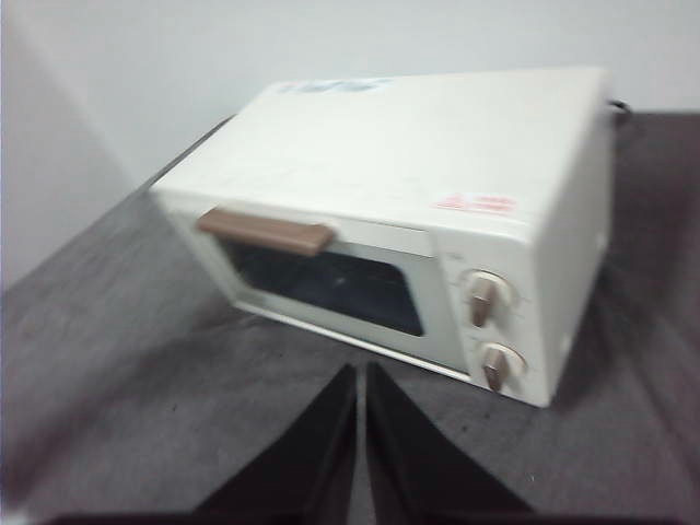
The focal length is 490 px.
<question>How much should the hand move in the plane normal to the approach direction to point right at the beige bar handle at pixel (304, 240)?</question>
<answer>Left 4.1 centimetres, then down 4.5 centimetres</answer>
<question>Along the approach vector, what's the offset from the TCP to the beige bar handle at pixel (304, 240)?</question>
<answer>24.1 centimetres</answer>
